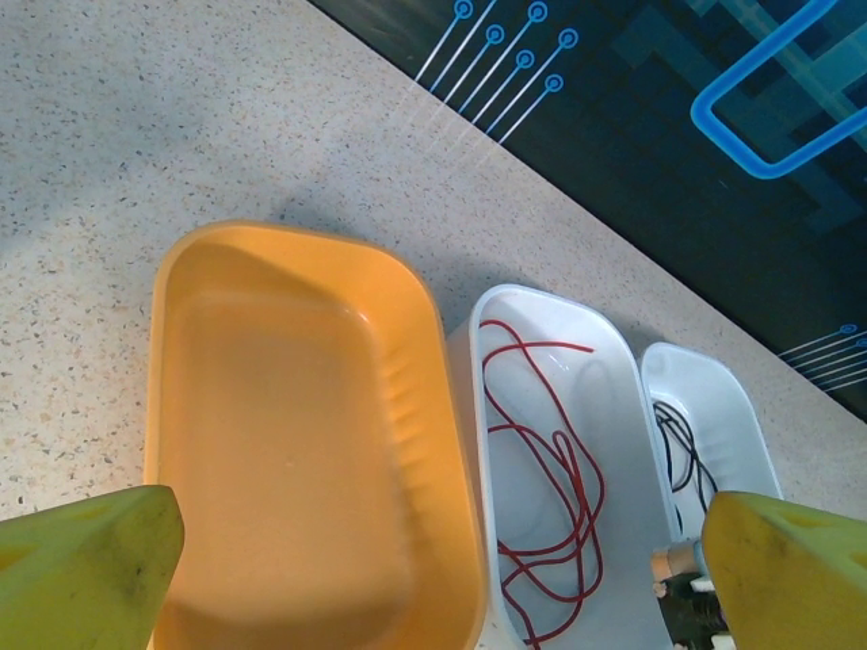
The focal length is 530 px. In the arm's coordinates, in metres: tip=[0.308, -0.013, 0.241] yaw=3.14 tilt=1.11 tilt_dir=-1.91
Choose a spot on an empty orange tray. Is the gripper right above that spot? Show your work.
Empty orange tray: pixel (176, 271)
Spot straight below the gripper: (191, 586)
Offset right in the picture: about -0.049 m
Offset up in the picture: about 0.141 m
Picture right, in the arm's axes = (cos(yaw), sin(yaw)) = (cos(3.14), sin(3.14)) = (-1.000, 0.002)
Picture up, in the arm's axes = (-sin(yaw), cos(yaw)) = (-0.002, -1.000)
Move = offset right * picture right + offset up * picture up = -0.049 * (-1.000, 0.002) + 0.141 * (-0.002, -1.000) = (0.049, -0.141) m
Goal = tip + move = (0.308, -0.013) + (0.049, -0.141) = (0.357, -0.154) m
Distance to move = sqrt(0.049^2 + (-0.141)^2) = 0.149 m
Lined up (within 0.02 m)? 0.149 >= 0.02, so no
